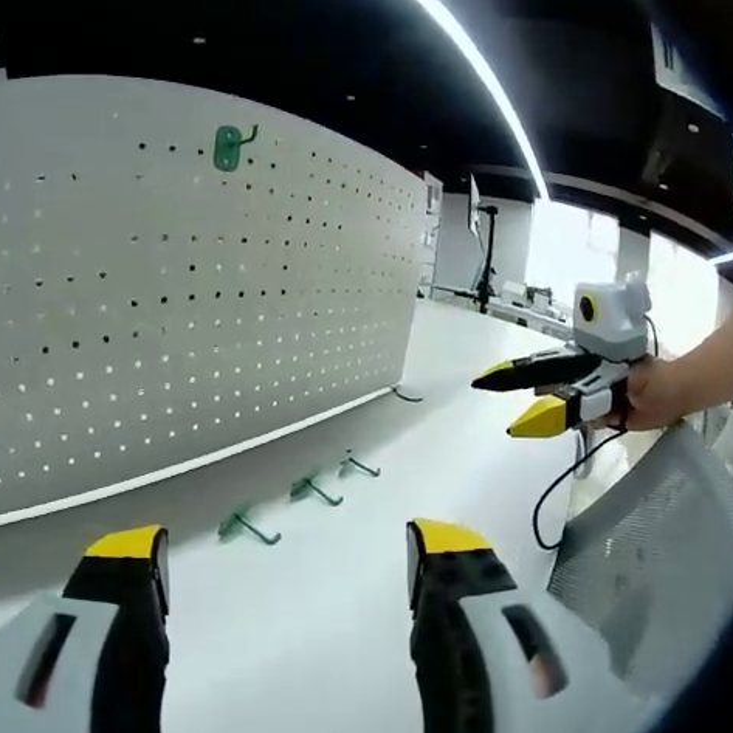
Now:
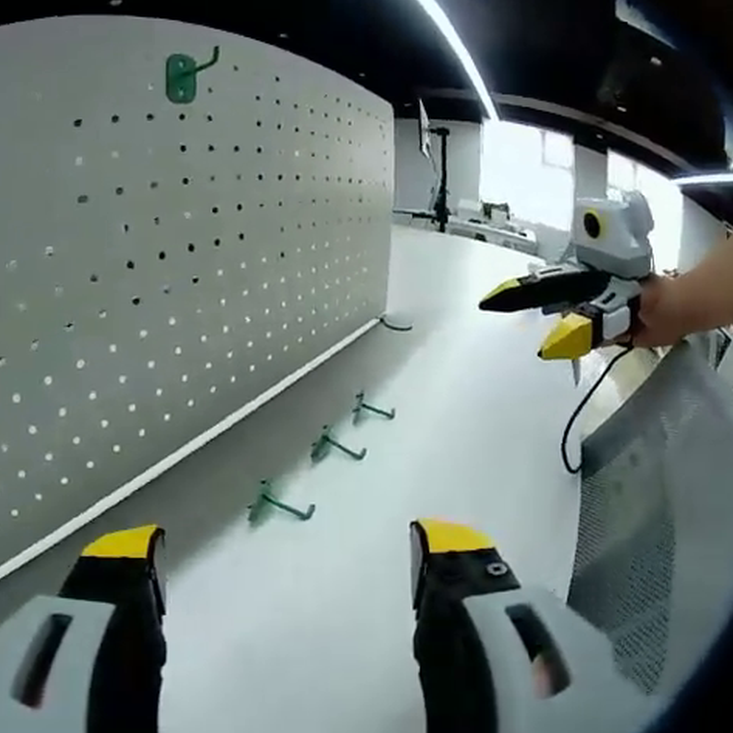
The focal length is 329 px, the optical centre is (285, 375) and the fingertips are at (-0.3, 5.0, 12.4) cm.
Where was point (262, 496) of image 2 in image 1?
[236, 516]
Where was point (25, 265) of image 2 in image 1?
[79, 280]
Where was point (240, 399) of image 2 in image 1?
[241, 434]
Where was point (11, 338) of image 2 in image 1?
[56, 335]
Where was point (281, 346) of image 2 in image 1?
[287, 395]
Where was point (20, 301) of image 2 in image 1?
[71, 307]
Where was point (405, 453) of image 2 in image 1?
[381, 507]
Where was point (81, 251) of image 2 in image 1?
[125, 280]
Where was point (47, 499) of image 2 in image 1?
[53, 472]
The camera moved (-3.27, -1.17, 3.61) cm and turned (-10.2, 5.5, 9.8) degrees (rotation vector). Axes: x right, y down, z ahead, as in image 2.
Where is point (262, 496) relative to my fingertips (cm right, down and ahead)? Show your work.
In image 1: (236, 516)
Lens distortion: small
With the camera's turn undone = (236, 516) rotated by (10.2, -5.5, -9.8) degrees = (226, 461)
Disparity in x = 226 - 262 = -36 px
Pixels from centre = 226 - 285 = -59 px
Depth = (focal length · move right - pixels from centre · move ahead) / disparity = (329 · (-3.27) - (-59) · 3.61) / (-36) = (-1075.83 - (-212.99)) / (-36) = -862.84 / (-36) = 24.0 cm
Right of the camera ≈ -1.7 cm
Down from the camera ≈ 9.3 cm
Offset = (right, down, depth) - fingertips = (-1.7, 9.3, 24.0) - (-0.3, 5.0, 12.4) = (-1.4, 4.3, 11.6) cm
Between the fingers? no
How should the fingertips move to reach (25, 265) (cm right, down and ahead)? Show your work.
In image 1: (79, 280)
Lens distortion: too large to triangulate
Depth by eye ≈ 13.7 cm
Right of the camera ≈ -15.0 cm
Down from the camera ≈ -6.3 cm
Offset = (right, down, depth) - fingertips = (-15.0, -6.3, 13.7) - (-0.3, 5.0, 12.4) = (-14.7, -11.3, 1.3) cm
Between the fingers? no
